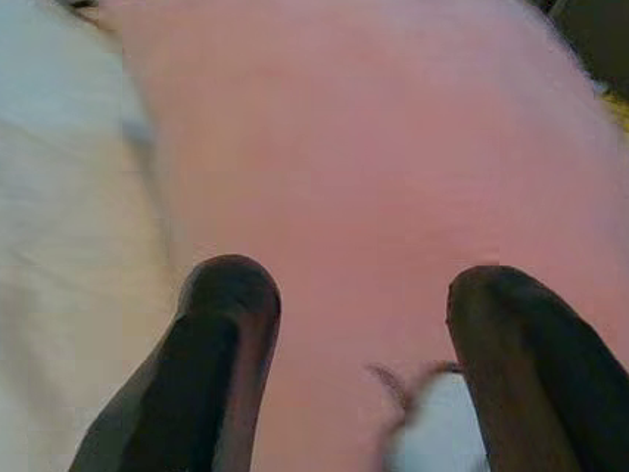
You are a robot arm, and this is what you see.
[request] Not the pixel distance, the real one: how far is the spot at pixel (173, 50) from the spot at pixel (296, 247)? Round it.
[reply] I get 6 inches.
[request] Which object has the greater depth, the spot at pixel (43, 34) or the spot at pixel (11, 86)?
[reply] The spot at pixel (43, 34), by depth.
[request] Work out which of the spot at pixel (296, 247) and the spot at pixel (173, 50) is closer to the camera.
[reply] Pretty sure it's the spot at pixel (296, 247).
